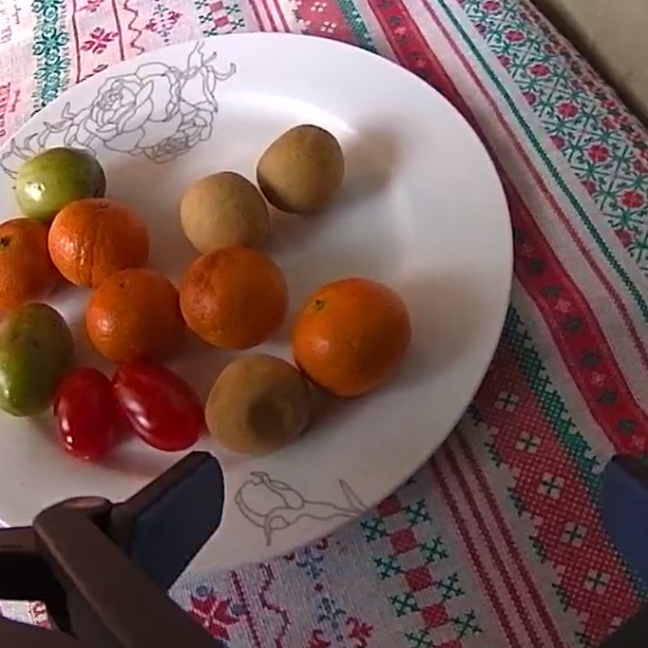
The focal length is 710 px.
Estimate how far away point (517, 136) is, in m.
0.241
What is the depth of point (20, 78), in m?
0.286
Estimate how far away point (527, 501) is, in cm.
18.3
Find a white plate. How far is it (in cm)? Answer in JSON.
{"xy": [418, 219], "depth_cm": 22.6}
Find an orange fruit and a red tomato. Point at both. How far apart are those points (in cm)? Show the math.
Orange fruit: at (233, 295), depth ≈ 19.1 cm
Red tomato: at (164, 411), depth ≈ 18.6 cm
Offset across the image ≈ 3.7 cm
Depth offset = 19.1 - 18.6 = 0.5 cm
Straight-line distance = √(offset across the image² + depth offset²) = √(3.7² + 0.5²) = 3.7 cm
